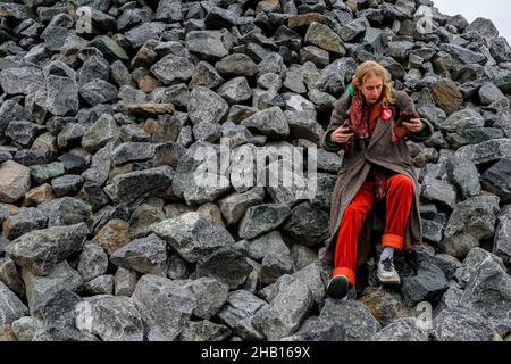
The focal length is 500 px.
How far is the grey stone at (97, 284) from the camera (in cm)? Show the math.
Edges: (84, 284), (114, 284)
Real span ≈ 31.3 cm
Span in pixels = 114 − 84 = 30 px
Distance from the camera = focal length × real span ÷ span in pixels = 500 × 31.3 ÷ 30 = 521.7 cm
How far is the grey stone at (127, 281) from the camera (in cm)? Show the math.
Edges: (126, 268), (126, 296)
Real span ≈ 28.8 cm
Span in pixels = 296 − 268 = 28 px
Distance from the camera = focal length × real span ÷ span in pixels = 500 × 28.8 ÷ 28 = 514.3 cm
